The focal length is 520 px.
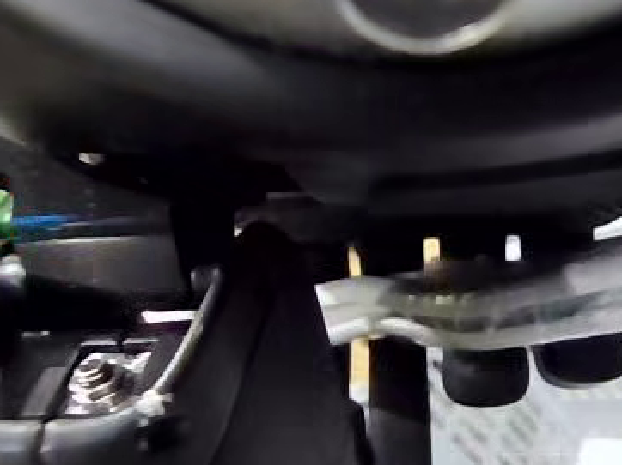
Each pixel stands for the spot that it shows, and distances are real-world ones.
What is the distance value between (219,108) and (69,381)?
33mm

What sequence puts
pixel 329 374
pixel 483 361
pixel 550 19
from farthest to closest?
pixel 483 361 → pixel 329 374 → pixel 550 19

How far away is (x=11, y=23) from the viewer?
0.164 feet

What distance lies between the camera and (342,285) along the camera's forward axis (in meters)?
0.102

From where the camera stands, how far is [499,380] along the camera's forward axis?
120 mm

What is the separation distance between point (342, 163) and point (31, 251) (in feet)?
0.124

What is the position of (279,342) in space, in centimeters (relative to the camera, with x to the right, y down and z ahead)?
(-0.4, 1.4, 6.5)

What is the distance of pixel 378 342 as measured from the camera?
0.386 feet

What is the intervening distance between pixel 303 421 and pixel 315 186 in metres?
0.031

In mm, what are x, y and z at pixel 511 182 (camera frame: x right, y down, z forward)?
(23, -6, 58)

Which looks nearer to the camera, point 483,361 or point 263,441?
point 263,441

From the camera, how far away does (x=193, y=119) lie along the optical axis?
5.3 centimetres

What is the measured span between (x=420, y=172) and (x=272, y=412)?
33mm

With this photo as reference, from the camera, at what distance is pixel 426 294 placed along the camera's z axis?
93mm

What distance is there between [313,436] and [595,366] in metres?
0.081

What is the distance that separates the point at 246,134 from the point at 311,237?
0.125ft

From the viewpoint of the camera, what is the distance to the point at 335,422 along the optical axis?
7.6 cm

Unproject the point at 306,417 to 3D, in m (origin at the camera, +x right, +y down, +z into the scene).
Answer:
(-0.001, 0.025, 0.068)

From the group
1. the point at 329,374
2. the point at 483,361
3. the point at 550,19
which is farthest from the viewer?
the point at 483,361

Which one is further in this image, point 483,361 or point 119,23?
point 483,361

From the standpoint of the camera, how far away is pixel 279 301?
67 millimetres

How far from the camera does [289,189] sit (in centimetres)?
6.6
